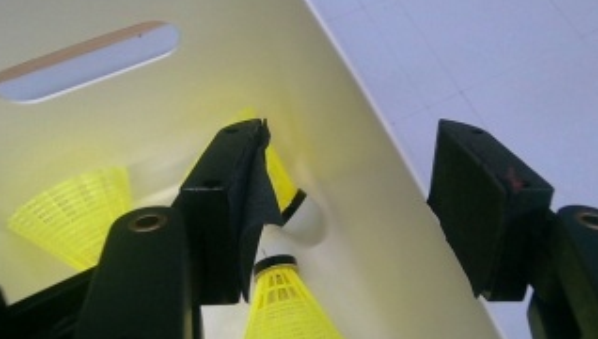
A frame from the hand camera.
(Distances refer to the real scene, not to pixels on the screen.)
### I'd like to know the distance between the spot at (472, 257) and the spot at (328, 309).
0.17 m

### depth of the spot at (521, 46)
0.32 m

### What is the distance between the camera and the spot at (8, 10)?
0.16 m

